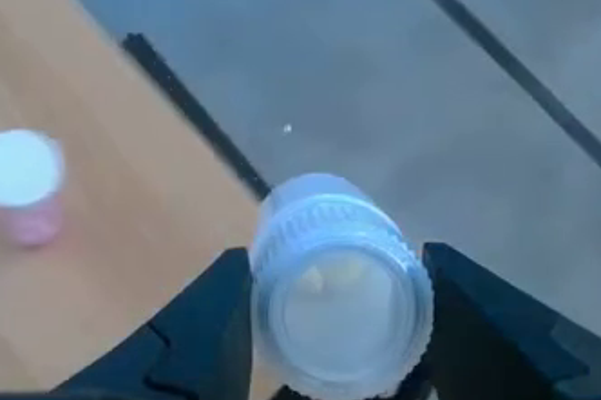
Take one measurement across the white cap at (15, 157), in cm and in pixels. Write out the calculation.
True size ≈ 2.5 cm
Edges: (15, 131), (15, 207)
Size in the image = 207 − 131 = 76 px
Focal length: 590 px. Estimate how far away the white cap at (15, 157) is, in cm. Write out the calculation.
Distance = focal length × true size / size in the image = 590 × 2.5 / 76 = 19.4 cm
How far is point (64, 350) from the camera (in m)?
0.23
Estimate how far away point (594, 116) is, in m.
1.75
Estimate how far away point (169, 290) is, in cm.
24.6
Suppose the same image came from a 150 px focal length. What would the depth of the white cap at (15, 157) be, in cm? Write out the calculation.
Distance = focal length × true size / size in the image = 150 × 2.5 / 76 = 4.9 cm
